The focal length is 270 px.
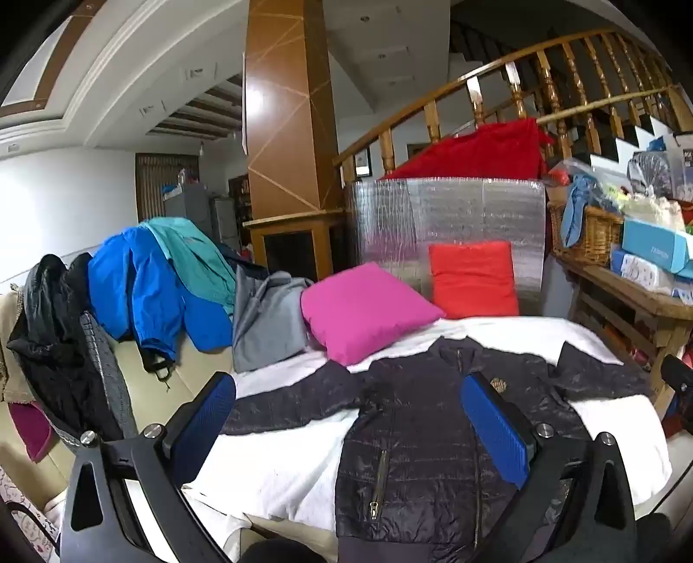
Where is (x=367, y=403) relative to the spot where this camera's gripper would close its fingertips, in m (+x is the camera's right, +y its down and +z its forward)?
(0.047, 0.194, 0.407)

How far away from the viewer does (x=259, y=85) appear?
3.283ft

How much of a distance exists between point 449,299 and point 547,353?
498 millimetres

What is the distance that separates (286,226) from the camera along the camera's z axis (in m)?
1.19

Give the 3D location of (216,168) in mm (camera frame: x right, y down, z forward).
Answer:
(-2774, -2748, 4739)

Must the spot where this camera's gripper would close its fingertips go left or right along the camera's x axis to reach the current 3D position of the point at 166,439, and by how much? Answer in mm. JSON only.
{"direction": "left", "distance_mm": 56}

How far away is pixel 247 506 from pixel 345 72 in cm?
382.4

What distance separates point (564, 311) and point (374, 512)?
1425mm

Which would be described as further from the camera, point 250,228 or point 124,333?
point 250,228

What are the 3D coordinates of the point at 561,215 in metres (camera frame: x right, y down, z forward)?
(0.862, -0.326, 0.768)

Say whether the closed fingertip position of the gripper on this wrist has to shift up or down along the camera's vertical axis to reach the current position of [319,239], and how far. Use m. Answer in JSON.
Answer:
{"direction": "up", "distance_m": 0.291}

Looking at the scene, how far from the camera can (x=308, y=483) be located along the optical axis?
388 millimetres

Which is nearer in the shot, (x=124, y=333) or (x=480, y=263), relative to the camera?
(x=124, y=333)

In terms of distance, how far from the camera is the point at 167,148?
3456mm

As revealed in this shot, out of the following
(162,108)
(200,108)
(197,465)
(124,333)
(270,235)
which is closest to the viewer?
(197,465)

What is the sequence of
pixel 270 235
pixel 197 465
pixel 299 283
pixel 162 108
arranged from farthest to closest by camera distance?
pixel 162 108 → pixel 270 235 → pixel 299 283 → pixel 197 465

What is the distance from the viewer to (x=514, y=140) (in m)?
0.94

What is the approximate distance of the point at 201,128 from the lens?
3.61m

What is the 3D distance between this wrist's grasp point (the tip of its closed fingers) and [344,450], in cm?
38.6

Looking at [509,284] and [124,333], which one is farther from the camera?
[509,284]

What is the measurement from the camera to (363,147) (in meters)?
1.24

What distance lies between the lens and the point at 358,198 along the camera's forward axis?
125.6 centimetres

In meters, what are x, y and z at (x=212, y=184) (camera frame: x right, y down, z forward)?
(-2.765, -2.303, 4.636)

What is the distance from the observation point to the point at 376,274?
96.0cm

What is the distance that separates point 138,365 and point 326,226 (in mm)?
940

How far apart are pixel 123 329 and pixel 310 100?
118.4 cm

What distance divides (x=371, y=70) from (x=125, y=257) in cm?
391.7
